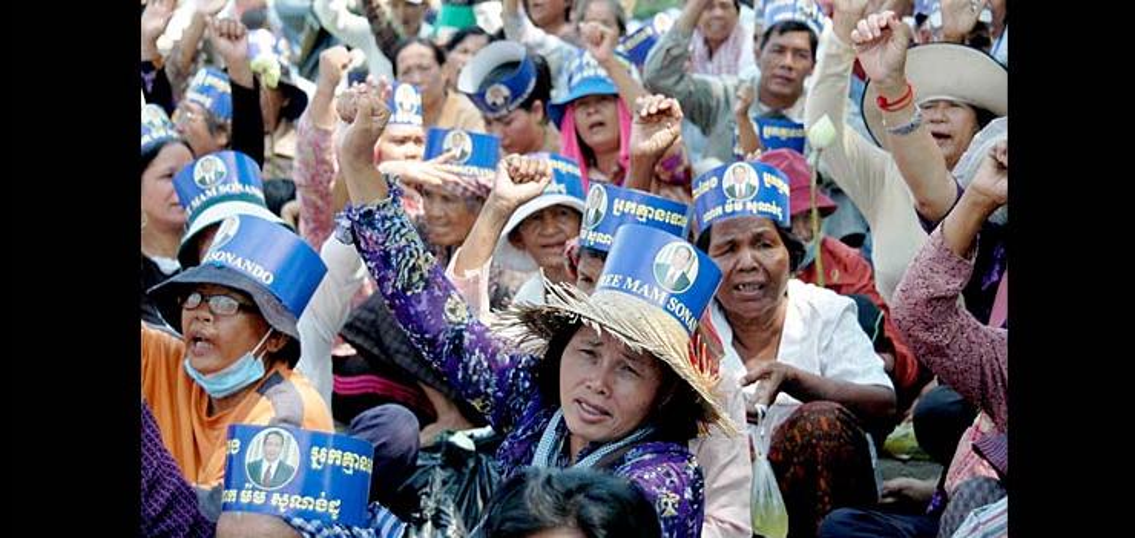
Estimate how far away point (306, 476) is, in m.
3.797
